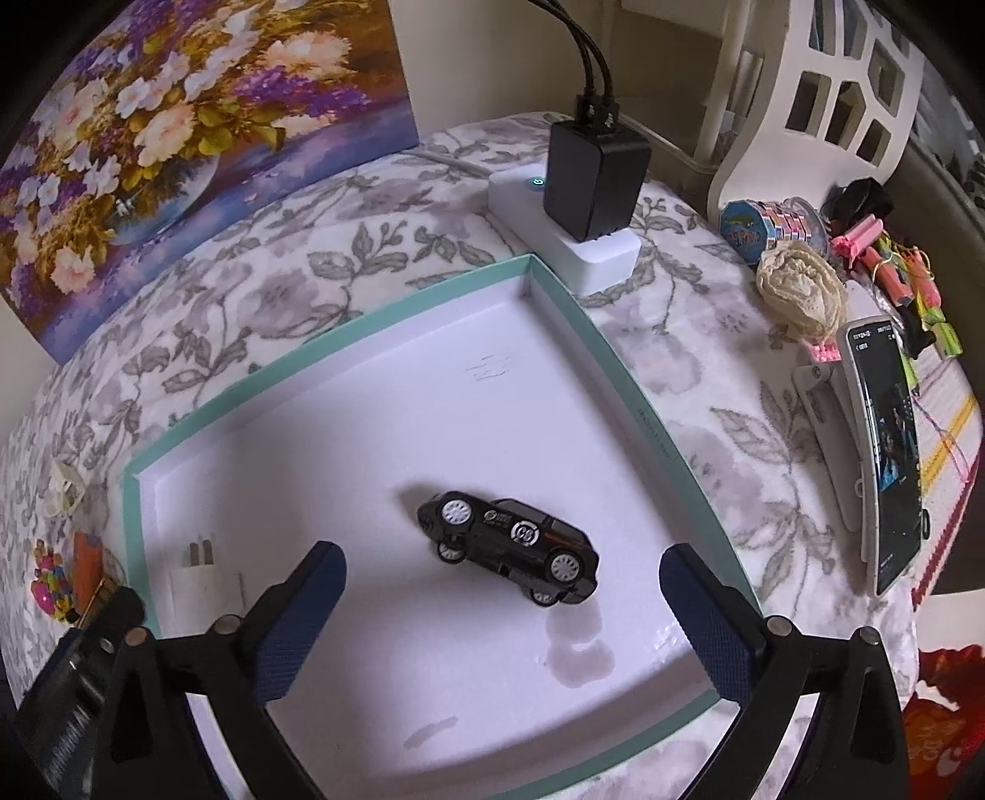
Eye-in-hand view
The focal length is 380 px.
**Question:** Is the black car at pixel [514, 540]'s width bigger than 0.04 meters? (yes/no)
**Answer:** No

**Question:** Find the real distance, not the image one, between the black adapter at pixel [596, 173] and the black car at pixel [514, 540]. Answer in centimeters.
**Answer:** Just about 16.9 centimeters.

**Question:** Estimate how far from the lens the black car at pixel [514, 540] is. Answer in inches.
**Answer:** Roughly 5.2 inches from the viewpoint.

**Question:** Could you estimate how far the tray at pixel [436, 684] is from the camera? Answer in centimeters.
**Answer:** Close to 13.9 centimeters.

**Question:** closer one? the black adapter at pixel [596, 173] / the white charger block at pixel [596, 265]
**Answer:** I'd say the black adapter.

